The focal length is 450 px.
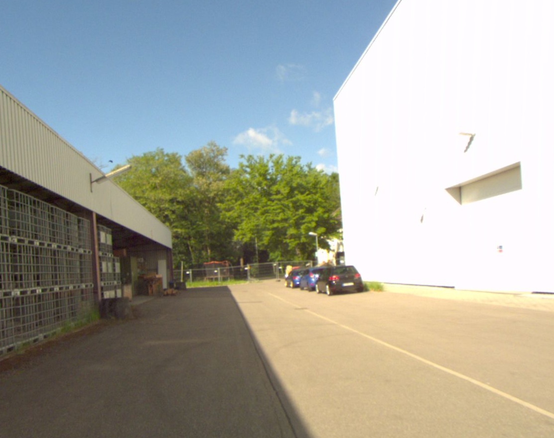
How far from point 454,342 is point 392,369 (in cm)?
274

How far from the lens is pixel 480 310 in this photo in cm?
1384

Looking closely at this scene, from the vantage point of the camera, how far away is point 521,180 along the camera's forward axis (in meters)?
17.6

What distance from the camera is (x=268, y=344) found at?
9860 mm

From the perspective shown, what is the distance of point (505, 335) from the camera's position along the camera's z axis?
9.90 meters

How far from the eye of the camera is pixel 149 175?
5534cm

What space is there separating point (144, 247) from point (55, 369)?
3493cm

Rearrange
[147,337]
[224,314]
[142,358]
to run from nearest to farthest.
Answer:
1. [142,358]
2. [147,337]
3. [224,314]

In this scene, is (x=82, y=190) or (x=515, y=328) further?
(x=82, y=190)

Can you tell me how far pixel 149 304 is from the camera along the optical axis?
22624 mm

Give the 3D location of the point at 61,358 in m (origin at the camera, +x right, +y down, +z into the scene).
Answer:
(-4.54, 2.88, 8.57)

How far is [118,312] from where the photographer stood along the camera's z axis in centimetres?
1482

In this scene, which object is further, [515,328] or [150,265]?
[150,265]

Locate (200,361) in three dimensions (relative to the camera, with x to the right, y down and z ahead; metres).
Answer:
(-1.48, 2.68, 8.19)

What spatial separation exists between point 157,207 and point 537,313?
47.0m

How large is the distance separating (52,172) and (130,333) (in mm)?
4913

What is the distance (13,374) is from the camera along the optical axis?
23.3ft

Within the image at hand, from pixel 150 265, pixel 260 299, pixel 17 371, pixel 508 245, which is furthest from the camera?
pixel 150 265

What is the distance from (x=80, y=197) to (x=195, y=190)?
1514 inches

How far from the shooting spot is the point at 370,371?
728 cm

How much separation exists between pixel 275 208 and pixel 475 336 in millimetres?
42887

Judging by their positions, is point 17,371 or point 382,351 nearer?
point 17,371

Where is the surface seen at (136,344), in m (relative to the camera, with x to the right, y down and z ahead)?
(-3.40, 2.97, 10.11)
